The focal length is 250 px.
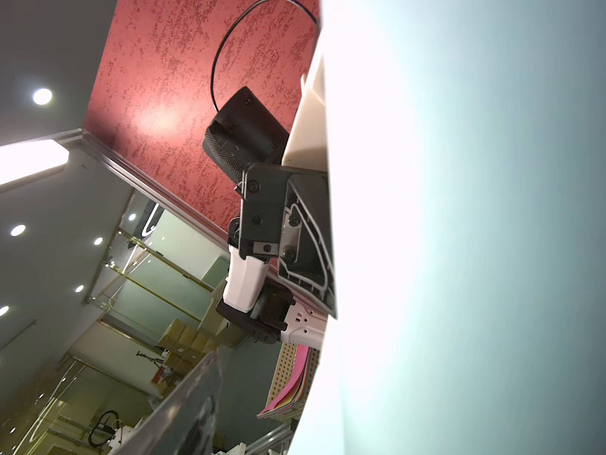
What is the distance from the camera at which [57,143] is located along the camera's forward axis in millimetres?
574

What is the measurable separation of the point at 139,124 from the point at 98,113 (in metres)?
0.104

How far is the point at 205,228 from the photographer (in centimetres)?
73.8

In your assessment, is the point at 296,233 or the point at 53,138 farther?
the point at 53,138

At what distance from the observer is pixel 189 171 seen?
69.0 cm

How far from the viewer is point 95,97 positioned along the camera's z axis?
627 millimetres

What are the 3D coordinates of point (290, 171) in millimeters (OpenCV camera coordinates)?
(-7, -33, 158)

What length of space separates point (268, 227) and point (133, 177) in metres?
0.678

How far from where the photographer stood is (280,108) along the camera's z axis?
0.586 meters

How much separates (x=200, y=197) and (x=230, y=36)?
0.377 meters

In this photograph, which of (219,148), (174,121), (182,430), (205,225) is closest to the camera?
(182,430)

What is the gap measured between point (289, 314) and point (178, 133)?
0.496m

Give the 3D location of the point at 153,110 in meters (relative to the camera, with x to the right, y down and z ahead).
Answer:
(-0.362, -0.265, 0.626)

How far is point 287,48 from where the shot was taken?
20.84 inches

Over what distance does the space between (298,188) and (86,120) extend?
78.7 cm

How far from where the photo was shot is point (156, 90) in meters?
0.603

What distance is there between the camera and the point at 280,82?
561 mm

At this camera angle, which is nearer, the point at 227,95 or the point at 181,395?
the point at 181,395

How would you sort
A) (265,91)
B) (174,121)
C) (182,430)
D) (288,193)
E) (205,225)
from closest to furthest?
(182,430)
(288,193)
(265,91)
(174,121)
(205,225)

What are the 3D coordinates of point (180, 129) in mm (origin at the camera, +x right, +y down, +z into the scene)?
(-305, -229, 640)

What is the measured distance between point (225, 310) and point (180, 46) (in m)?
0.527

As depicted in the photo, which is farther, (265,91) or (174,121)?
(174,121)

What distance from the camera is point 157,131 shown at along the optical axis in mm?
650
